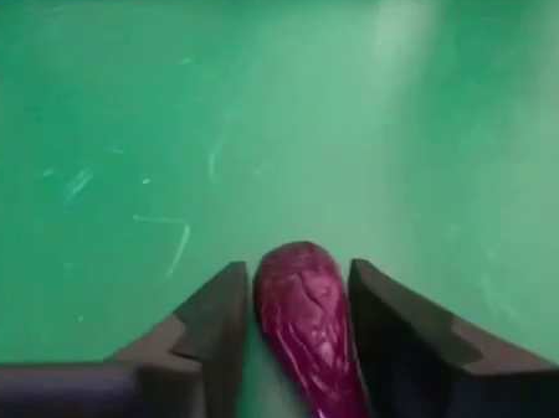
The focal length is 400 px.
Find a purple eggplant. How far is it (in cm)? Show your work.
Position in the image: (299, 294)
Edge pixels: (271, 348), (349, 333)
Apparent span = √((349 - 271)² + (348 - 333)²) = 79 px
Physical span ≈ 1.6 cm
Distance from the camera = focal length · physical span / apparent span = 400 · 1.6 / 79 = 8.1 cm
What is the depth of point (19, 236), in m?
0.12
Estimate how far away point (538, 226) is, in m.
0.10
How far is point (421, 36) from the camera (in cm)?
15.0
